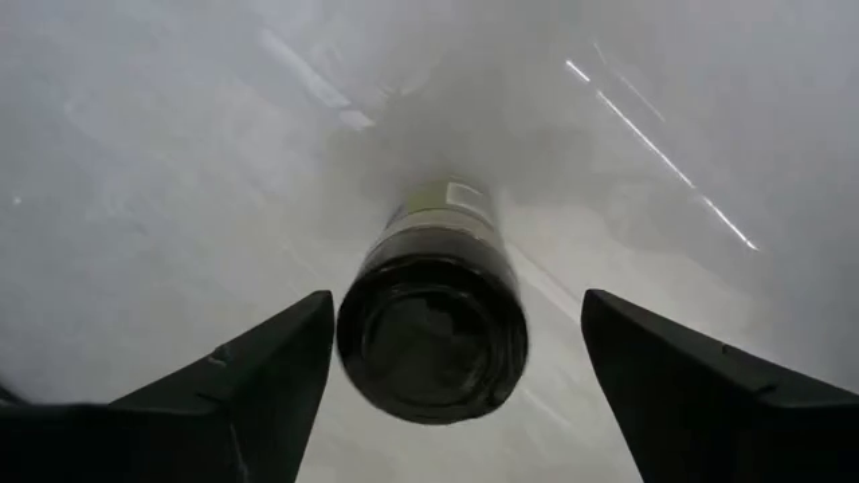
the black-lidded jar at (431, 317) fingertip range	1.7 cm
